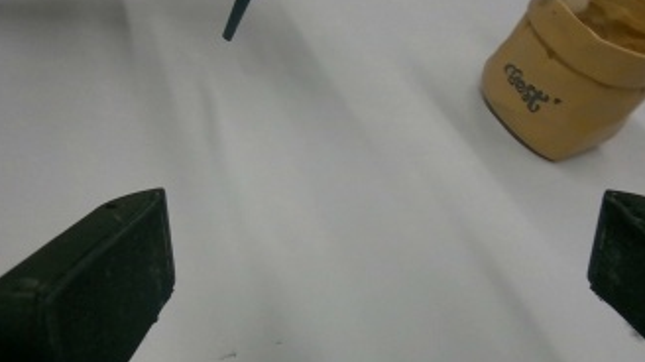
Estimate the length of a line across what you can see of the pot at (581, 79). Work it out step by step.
Real size ≈ 7.4 cm
Edge pixels: (529, 6), (632, 109)
Size in pixels = √((632 − 529)² + (109 − 6)²) = 146 px
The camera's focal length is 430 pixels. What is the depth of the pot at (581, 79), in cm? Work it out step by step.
Depth = focal length × real size ÷ size in pixels = 430 × 7.4 ÷ 146 = 21.8 cm
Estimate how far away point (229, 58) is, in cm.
26.6
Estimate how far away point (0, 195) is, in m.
0.19
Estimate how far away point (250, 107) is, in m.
0.24
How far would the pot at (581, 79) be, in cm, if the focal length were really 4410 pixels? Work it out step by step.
Depth = focal length × real size ÷ size in pixels = 4410 × 7.4 ÷ 146 = 223.5 cm
